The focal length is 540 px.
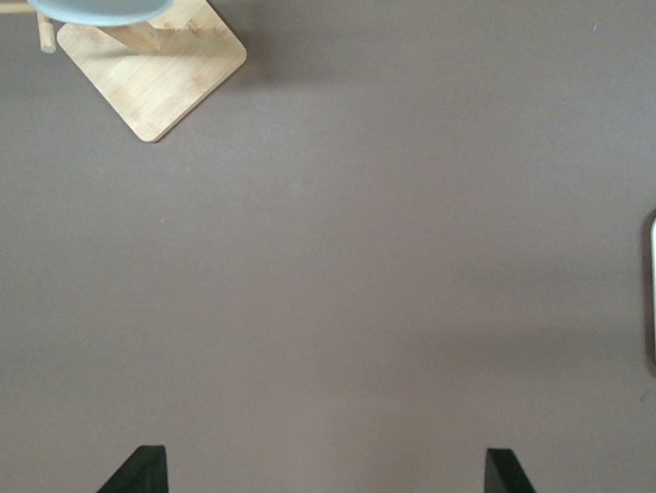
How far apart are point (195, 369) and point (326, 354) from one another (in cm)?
16.4

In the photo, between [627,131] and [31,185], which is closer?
[627,131]

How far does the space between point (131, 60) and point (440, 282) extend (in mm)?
436

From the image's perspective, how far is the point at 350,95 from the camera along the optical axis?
62.6cm

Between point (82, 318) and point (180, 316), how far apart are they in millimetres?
122

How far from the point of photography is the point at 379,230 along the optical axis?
63.7cm

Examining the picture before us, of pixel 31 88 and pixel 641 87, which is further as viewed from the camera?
pixel 31 88

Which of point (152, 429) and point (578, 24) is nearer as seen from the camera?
point (578, 24)

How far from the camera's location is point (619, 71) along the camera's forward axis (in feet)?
1.966

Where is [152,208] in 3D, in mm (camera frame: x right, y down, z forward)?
(-207, -45, 656)

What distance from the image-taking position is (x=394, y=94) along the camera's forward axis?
62.2cm

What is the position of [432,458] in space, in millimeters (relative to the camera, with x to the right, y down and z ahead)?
(131, 267, 658)

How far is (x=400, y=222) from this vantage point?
24.98 inches

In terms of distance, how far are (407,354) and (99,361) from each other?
0.382 meters

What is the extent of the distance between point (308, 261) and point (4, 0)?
1.491 ft

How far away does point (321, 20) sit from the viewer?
0.621 m

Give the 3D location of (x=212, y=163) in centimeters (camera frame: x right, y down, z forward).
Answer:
(-13.4, -9.6, 64.6)

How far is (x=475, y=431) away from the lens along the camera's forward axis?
65.1cm

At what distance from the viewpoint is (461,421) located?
0.651 m

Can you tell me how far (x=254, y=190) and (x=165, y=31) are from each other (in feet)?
0.658

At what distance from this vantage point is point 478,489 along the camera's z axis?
65.7 cm
